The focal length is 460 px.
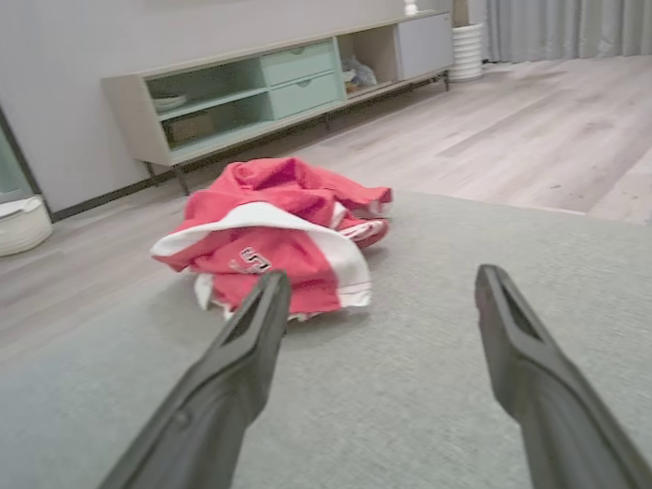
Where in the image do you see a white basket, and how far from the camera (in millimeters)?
(3,226), 1783 millimeters

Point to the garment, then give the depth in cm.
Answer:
[274,238], 33.0 cm

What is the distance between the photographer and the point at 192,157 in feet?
6.531

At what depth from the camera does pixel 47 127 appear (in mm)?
1976

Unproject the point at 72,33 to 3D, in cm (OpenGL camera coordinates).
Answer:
(-101.8, 85.3, -195.4)

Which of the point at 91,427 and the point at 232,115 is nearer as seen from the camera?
the point at 91,427

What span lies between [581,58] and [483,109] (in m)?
1.453

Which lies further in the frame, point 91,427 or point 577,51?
point 577,51

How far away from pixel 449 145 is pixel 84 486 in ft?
6.135

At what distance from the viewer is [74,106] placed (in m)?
2.019

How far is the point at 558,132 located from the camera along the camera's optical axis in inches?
70.55

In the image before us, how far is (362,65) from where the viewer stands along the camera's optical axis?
106.28 inches

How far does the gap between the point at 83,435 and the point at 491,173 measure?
1.484 meters

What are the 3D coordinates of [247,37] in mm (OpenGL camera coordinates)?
(-397, 1057, -2412)

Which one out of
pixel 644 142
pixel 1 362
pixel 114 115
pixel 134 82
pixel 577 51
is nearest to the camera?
pixel 1 362

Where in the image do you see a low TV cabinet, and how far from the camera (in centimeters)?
(274, 88), 217.0 centimeters

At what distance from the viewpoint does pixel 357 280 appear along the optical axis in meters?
0.313

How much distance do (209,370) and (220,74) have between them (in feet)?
7.725

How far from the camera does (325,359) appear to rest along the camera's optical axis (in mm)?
290

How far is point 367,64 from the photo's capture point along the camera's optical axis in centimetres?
279.9
